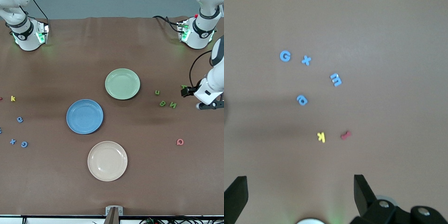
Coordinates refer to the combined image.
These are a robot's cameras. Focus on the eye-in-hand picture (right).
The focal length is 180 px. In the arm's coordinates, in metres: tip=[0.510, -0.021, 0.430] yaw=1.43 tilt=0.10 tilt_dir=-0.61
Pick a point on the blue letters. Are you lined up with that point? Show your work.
Blue letters: pixel (302, 99)
Spot straight below the gripper: (314, 103)
Gap right in the picture ≈ -0.039 m
Gap up in the picture ≈ 0.013 m
Picture right, in the arm's axes = (cos(yaw), sin(yaw)) = (cos(1.43), sin(1.43)) = (0.140, 0.990)
Picture up, in the arm's axes = (-sin(yaw), cos(yaw)) = (-0.990, 0.140)
Move = gap right × picture right + gap up × picture up = -0.039 × (0.140, 0.990) + 0.013 × (-0.990, 0.140) = (-0.018, -0.037) m
Target = tip + move = (0.510, -0.021) + (-0.018, -0.037) = (0.492, -0.058) m
Length of the move = √((-0.018)² + (-0.037)²) = 0.041 m
Lined up (within 0.02 m)? 0.041 ≥ 0.02, so no
